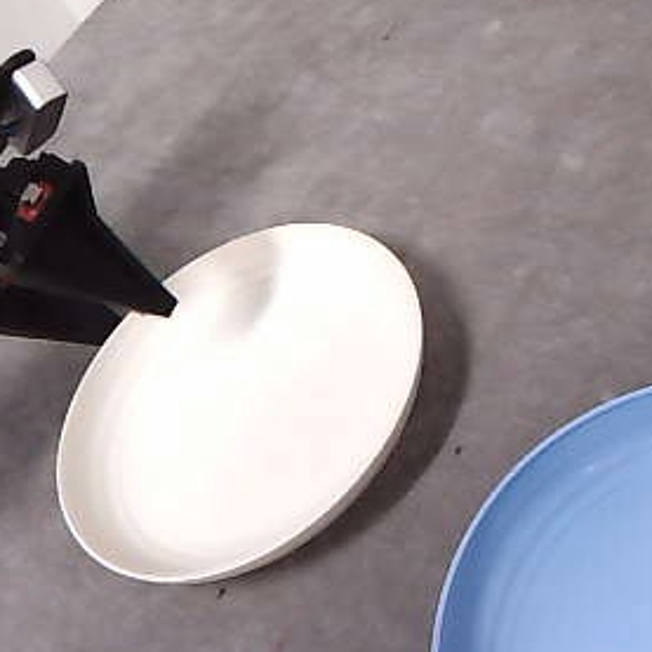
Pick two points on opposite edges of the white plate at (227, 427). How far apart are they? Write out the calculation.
Real size ~ 19.3 cm
Opposite edges: (92, 556), (391, 256)
Apparent size = sqrt((391 - 92)**2 + (556 - 256)**2) = 424 px
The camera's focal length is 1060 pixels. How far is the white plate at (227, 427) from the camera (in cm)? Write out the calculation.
Distance = focal length * real size / apparent size = 1060 * 19.3 / 424 = 48.2 cm
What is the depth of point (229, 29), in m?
0.762
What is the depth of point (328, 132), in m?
0.634
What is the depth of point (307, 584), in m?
0.445
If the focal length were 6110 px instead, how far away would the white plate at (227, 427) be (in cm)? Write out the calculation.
Distance = focal length * real size / apparent size = 6110 * 19.3 / 424 = 278.1 cm
